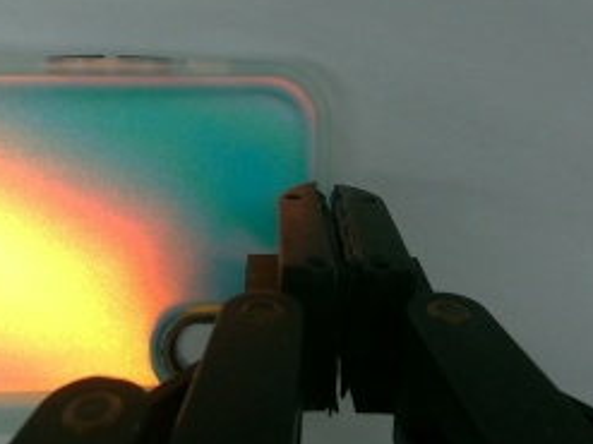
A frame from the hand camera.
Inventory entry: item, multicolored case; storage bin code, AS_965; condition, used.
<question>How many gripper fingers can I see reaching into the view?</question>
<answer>There are two gripper fingers.</answer>
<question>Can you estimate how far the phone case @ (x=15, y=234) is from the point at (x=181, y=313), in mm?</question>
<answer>About 38 millimetres apart.</answer>
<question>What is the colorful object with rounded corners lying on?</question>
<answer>A plain, pale grey surface</answer>
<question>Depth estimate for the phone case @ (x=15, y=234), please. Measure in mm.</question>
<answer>It's about 107 millimetres away.</answer>
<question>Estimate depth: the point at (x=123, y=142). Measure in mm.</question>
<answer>Close to 106 millimetres.</answer>
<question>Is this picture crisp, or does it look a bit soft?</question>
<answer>It looks soft and slightly blurry, with little fine detail.</answer>
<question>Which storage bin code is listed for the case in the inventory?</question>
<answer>The listed storage bin code is AS_965.</answer>
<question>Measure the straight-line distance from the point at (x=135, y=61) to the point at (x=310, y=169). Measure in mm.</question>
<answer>Just about 42 millimetres.</answer>
